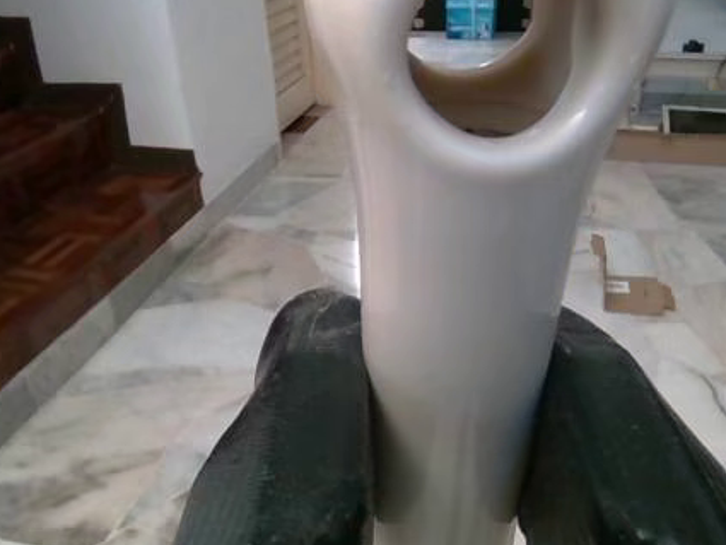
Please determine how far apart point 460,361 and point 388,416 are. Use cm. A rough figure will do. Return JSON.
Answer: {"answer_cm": 1}
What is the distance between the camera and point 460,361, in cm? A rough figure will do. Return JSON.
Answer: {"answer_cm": 7}
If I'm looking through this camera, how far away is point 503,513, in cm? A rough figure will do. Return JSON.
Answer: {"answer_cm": 8}
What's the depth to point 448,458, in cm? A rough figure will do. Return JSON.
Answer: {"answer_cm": 7}
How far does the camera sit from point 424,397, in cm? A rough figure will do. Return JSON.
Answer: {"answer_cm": 7}
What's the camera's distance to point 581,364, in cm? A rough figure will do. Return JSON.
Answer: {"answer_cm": 8}
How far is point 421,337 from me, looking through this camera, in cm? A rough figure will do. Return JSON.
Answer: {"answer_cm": 7}
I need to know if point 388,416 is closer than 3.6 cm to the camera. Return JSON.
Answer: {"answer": false}
